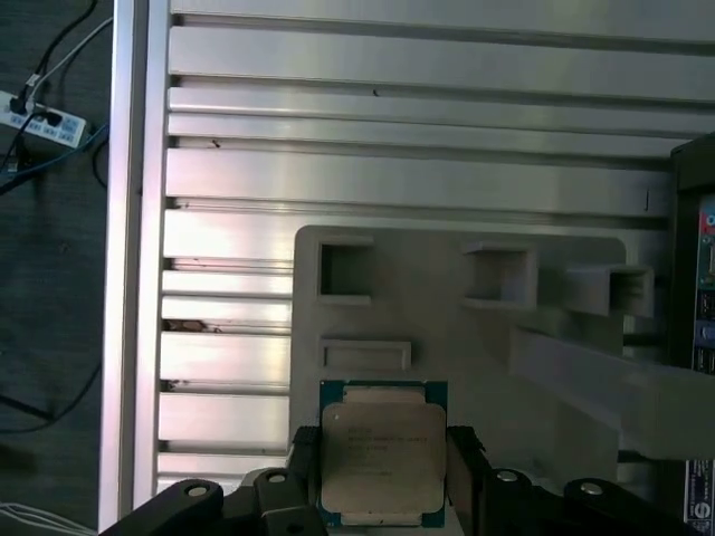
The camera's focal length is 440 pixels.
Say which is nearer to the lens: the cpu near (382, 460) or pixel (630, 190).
The cpu near (382, 460)

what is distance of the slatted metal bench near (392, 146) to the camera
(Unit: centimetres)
29.1 centimetres

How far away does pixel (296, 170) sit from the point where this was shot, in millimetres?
288 millimetres

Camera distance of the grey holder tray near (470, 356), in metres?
0.286 metres

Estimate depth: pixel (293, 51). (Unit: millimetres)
288 millimetres

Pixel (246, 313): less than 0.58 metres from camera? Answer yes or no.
Yes

